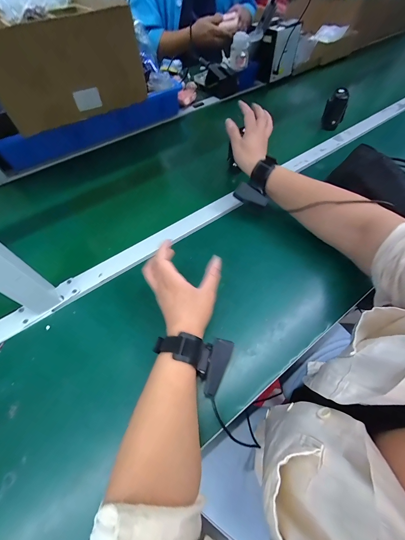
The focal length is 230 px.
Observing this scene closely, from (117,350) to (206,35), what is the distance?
52.21 inches

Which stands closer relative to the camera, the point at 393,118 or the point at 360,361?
the point at 360,361

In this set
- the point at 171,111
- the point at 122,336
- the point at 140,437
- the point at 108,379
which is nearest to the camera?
the point at 140,437

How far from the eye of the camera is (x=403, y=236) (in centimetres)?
29.3

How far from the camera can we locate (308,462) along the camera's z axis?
0.214 meters

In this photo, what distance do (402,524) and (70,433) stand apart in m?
0.342

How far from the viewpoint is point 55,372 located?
13.34 inches

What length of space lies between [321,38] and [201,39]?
19.87 inches

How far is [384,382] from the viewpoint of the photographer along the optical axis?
224 millimetres

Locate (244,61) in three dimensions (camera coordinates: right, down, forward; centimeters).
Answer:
(14.7, -73.5, 80.5)

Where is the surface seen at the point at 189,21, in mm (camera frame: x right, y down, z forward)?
(-58, -1085, 994)

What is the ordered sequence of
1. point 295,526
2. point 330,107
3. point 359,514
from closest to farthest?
point 359,514, point 295,526, point 330,107

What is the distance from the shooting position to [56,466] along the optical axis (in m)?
0.280

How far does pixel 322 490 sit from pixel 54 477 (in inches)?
11.69

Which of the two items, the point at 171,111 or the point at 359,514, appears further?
the point at 171,111

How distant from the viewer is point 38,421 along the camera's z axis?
0.305 m

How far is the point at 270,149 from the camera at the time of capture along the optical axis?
45.61 inches

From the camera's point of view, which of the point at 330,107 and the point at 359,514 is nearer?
the point at 359,514

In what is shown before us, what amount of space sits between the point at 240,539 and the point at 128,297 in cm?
45.5

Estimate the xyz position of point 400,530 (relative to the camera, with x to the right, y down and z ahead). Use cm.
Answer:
(11.0, 14.5, 12.7)

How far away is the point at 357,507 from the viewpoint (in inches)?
6.52

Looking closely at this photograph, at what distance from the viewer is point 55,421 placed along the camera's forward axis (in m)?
0.306

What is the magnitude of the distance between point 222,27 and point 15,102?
3.104 ft
